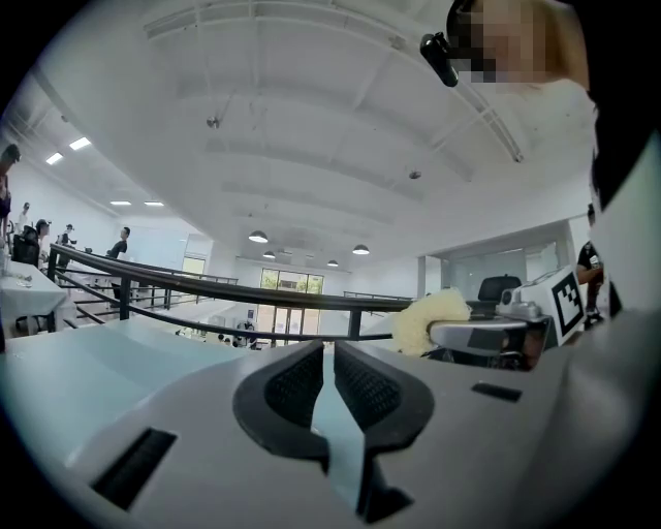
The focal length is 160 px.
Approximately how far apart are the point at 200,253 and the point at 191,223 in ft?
6.396

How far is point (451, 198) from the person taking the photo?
10.290 feet

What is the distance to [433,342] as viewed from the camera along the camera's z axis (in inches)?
5.51

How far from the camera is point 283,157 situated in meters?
3.013

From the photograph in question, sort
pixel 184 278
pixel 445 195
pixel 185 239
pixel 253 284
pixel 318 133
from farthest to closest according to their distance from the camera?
1. pixel 253 284
2. pixel 185 239
3. pixel 445 195
4. pixel 318 133
5. pixel 184 278

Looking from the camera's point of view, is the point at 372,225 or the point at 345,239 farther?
the point at 345,239

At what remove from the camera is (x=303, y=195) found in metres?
4.391

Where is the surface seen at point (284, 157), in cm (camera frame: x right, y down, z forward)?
(-98.9, -238.7, 301.8)

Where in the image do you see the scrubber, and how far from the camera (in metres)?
(428,320), 0.147 metres

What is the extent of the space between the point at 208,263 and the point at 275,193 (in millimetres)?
3250

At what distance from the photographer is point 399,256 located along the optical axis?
5015 mm

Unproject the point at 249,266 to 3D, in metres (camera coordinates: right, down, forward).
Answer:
(-3.487, 0.055, 6.436)

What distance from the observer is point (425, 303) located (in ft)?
0.513

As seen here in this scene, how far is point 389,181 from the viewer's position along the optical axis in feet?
11.408

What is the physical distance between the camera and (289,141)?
8.556ft

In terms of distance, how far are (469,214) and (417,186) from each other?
4.684 ft

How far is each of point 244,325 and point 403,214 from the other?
869.0cm

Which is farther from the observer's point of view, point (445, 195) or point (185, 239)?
point (185, 239)
